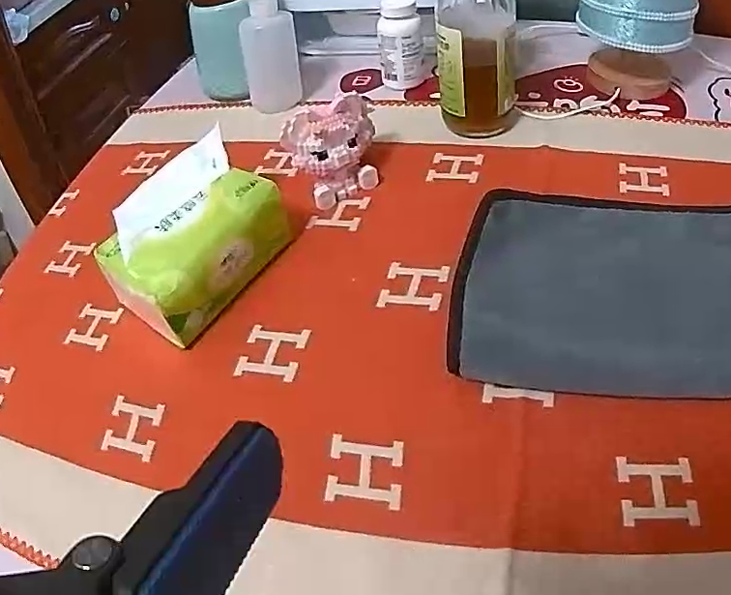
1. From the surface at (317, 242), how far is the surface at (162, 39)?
168.9 cm
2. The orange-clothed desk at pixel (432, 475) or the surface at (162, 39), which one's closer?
the orange-clothed desk at pixel (432, 475)
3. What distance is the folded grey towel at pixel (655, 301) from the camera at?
38.2 cm
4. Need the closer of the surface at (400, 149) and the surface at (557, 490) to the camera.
the surface at (557, 490)
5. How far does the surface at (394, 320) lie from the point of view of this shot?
42.6 cm
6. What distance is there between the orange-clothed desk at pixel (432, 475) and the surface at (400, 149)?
33.6 cm
